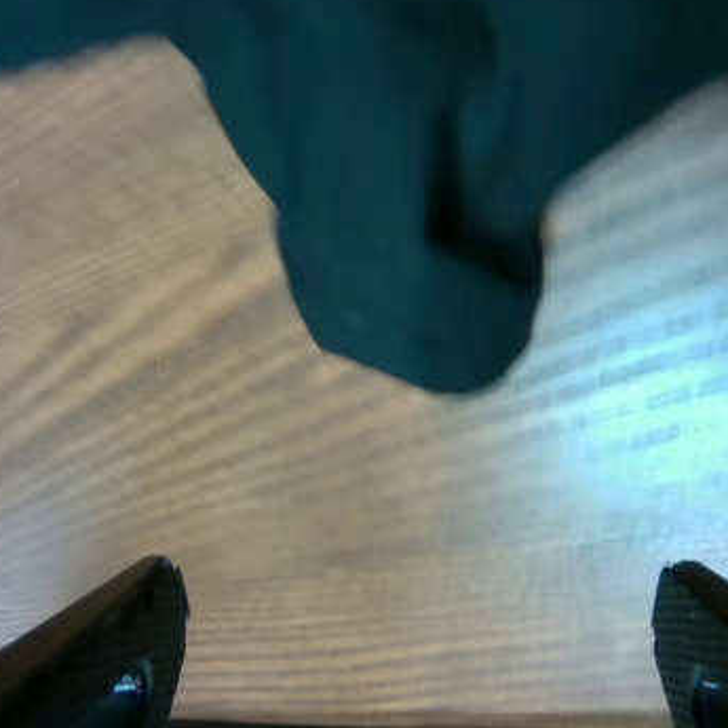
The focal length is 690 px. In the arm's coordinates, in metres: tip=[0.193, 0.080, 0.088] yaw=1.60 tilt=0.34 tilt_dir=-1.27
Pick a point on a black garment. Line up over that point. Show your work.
Black garment: pixel (420, 91)
Spot straight below the gripper: (539, 316)
Offset right in the picture ≈ -0.029 m
Offset up in the picture ≈ 0.052 m
Picture right, in the arm's axes = (cos(yaw), sin(yaw)) = (cos(1.60), sin(1.60)) = (-0.029, 1.000)
Picture up, in the arm's axes = (-sin(yaw), cos(yaw)) = (-1.000, -0.029)
Move = offset right · picture right + offset up · picture up = -0.029 · (-0.029, 1.000) + 0.052 · (-1.000, -0.029) = (-0.051, -0.031) m
Goal = tip + move = (0.193, 0.080) + (-0.051, -0.031) = (0.142, 0.049) m
Length of the move = √((-0.051)² + (-0.031)²) = 0.060 m
Already lined up (within 0.02 m)? 0.060 ≥ 0.02, so no
